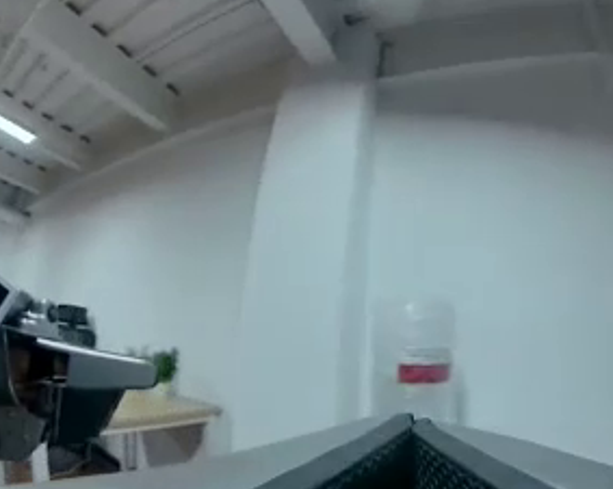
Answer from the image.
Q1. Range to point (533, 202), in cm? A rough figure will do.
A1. 157 cm

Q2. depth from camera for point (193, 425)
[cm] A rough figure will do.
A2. 244 cm

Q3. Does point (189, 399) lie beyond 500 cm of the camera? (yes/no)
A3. No

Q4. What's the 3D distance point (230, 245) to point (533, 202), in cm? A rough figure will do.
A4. 230 cm

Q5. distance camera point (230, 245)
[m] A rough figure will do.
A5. 2.80 m

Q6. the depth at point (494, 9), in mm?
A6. 2003 mm

